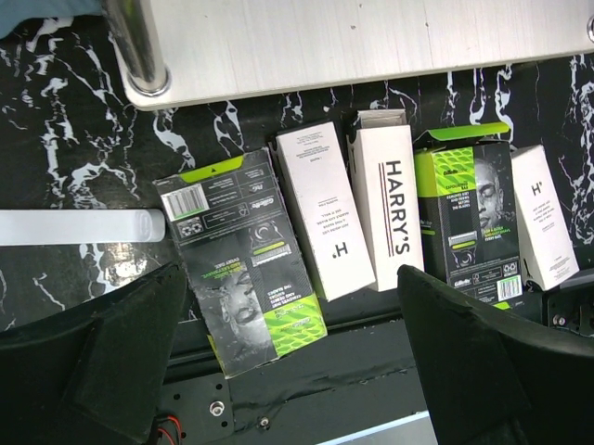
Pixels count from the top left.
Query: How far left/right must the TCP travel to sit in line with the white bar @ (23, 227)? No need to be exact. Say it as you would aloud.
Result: Left by twenty-two centimetres.
